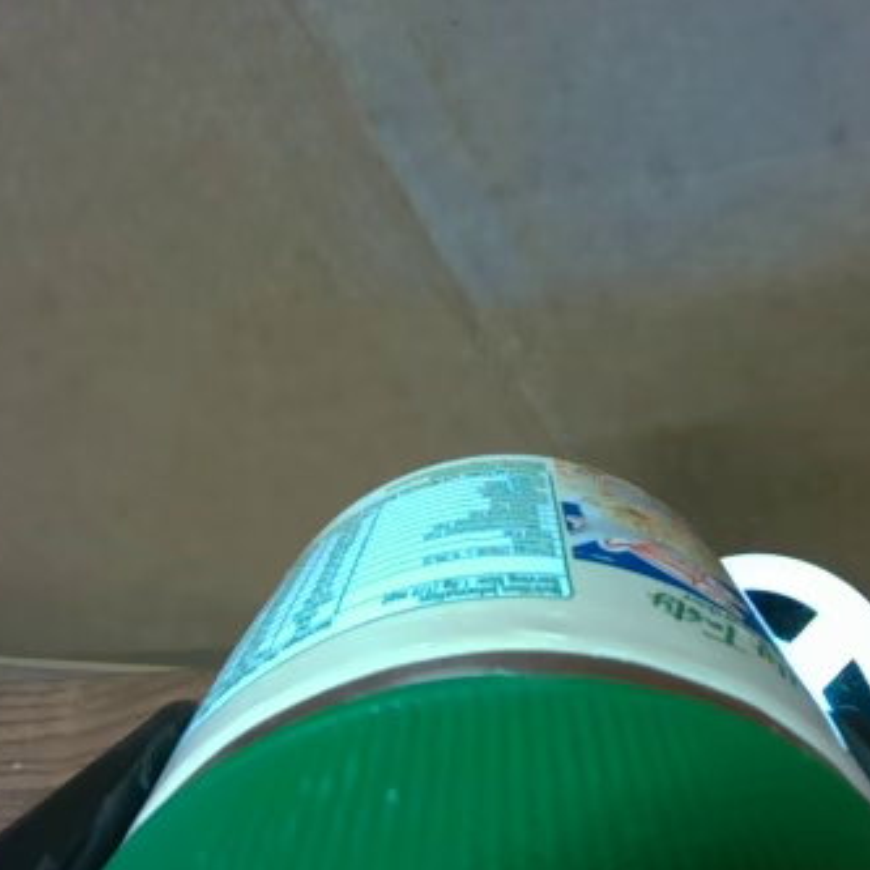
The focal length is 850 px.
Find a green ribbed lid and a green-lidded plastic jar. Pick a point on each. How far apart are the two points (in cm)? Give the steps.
Green ribbed lid: pixel (479, 792), depth ≈ 5.3 cm
Green-lidded plastic jar: pixel (526, 745), depth ≈ 5.6 cm
Gap in the image plane ≈ 0.4 cm
Depth gap = 5.6 - 5.3 = 0.3 cm
Total distance = sqrt(gap in the image plane^2 + depth gap^2) = sqrt(0.4^2 + 0.3^2) = 0.5 cm
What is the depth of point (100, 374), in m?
0.21
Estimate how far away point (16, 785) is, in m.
0.32
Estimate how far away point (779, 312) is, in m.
0.16
